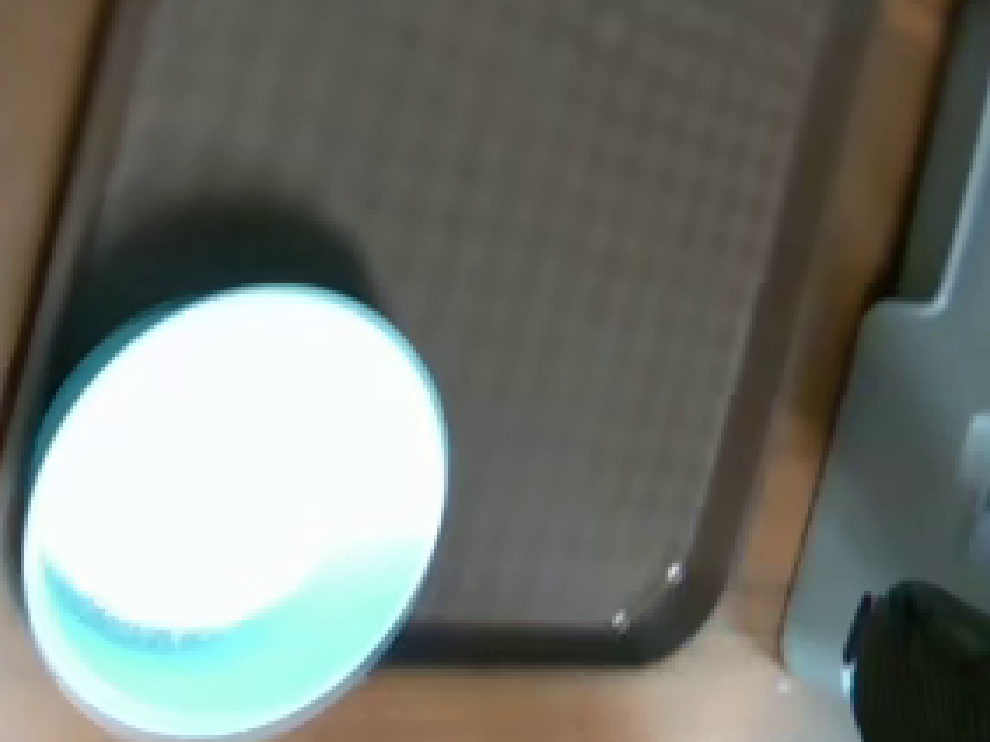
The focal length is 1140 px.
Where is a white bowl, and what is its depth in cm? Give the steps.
Location: (239, 449)
Edge pixels: (234, 292), (234, 740)
Size in the image = 740 - 292 = 448 px
Actual size ≈ 12.5 cm
Distance from the camera = focal length * actual size / size in the image = 1140 * 12.5 / 448 = 31.8 cm
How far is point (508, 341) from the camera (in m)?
0.395
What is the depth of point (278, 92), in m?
0.338
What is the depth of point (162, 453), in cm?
32.1
